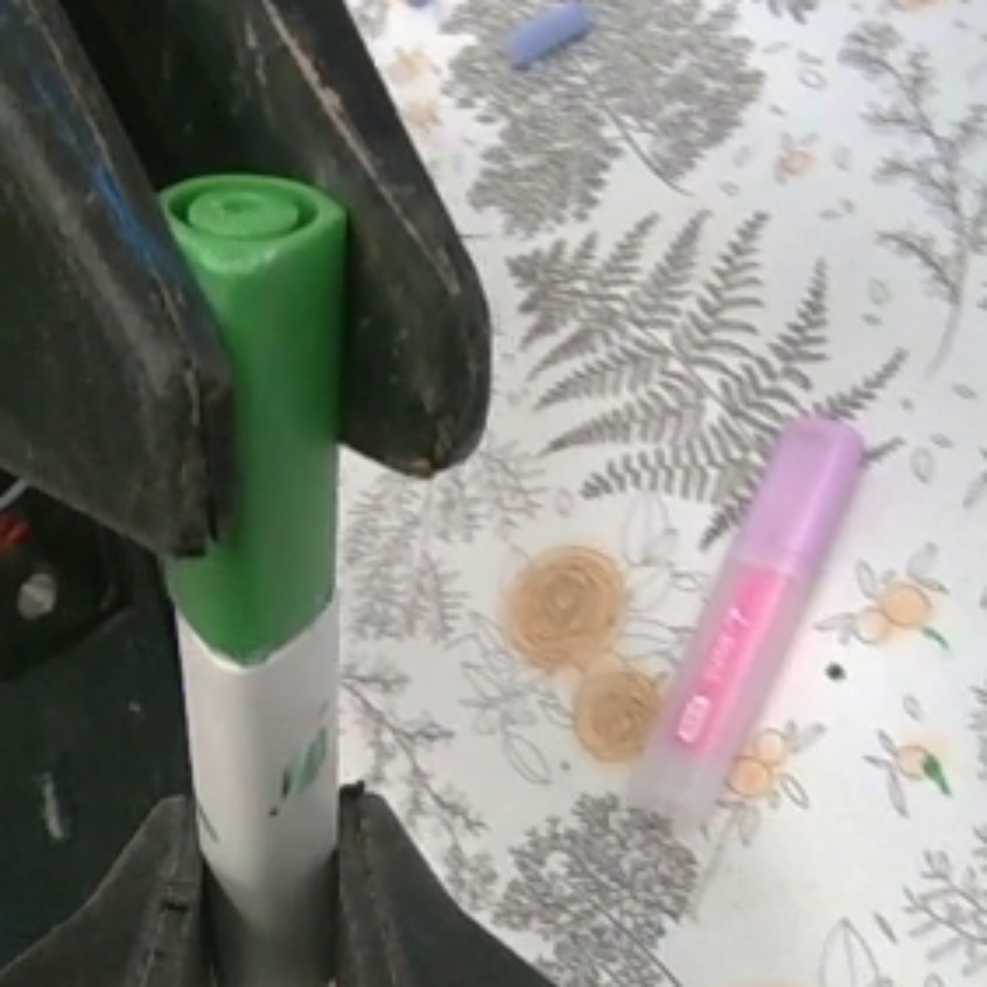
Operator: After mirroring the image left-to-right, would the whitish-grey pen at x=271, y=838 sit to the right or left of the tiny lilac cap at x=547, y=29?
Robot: Right
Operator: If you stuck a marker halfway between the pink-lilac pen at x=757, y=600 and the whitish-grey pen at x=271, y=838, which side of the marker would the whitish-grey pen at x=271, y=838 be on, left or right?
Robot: Left
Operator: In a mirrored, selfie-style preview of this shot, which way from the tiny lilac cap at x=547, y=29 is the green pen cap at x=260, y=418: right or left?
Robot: Right
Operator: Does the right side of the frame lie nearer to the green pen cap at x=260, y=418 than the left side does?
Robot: No
